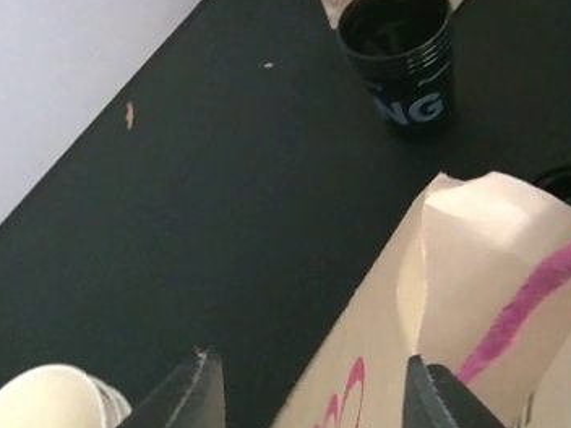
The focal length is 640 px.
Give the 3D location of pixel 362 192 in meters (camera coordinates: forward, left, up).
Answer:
(0.532, -0.065, 0.019)

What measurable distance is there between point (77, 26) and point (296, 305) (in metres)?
0.39

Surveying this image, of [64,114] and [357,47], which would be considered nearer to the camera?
[357,47]

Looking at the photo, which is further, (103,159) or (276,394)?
(103,159)

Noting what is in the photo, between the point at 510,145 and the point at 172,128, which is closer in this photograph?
the point at 510,145

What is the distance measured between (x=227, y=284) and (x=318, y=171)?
0.13 meters

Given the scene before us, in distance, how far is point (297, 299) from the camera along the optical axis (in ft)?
1.64

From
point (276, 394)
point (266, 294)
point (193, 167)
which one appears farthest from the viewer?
point (193, 167)

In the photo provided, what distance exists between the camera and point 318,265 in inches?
20.01

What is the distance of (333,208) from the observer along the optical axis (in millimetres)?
532

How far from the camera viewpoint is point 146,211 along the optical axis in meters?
0.60

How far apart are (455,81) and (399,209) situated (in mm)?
116

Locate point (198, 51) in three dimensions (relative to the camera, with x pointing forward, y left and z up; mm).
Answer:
(712, 98, 184)

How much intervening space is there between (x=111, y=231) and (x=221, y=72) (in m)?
0.20

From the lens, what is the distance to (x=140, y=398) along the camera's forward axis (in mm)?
501

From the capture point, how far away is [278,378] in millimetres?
469

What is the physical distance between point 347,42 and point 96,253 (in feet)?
0.99

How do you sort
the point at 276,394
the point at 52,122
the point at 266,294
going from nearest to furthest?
the point at 276,394 → the point at 266,294 → the point at 52,122

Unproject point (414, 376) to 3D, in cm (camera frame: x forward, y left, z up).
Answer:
(9.0, -1.8, -2.3)

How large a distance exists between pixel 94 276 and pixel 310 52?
304 mm

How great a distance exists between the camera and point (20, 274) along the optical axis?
0.62 m

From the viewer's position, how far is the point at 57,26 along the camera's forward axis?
64.9 centimetres

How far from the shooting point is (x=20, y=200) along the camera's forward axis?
2.257 ft
